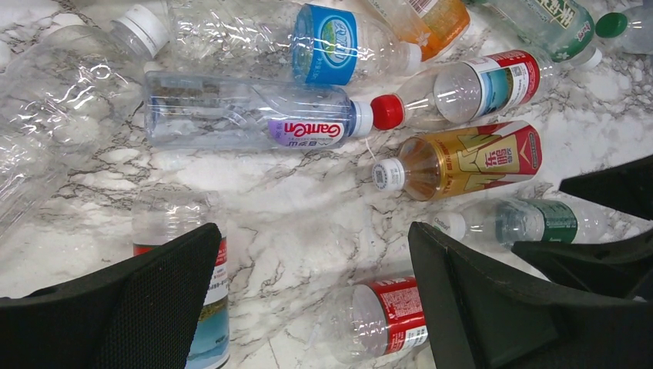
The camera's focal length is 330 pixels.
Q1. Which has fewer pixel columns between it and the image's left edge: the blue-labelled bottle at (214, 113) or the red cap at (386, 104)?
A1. the blue-labelled bottle

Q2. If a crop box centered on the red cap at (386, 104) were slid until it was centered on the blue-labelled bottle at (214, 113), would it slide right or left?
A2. left

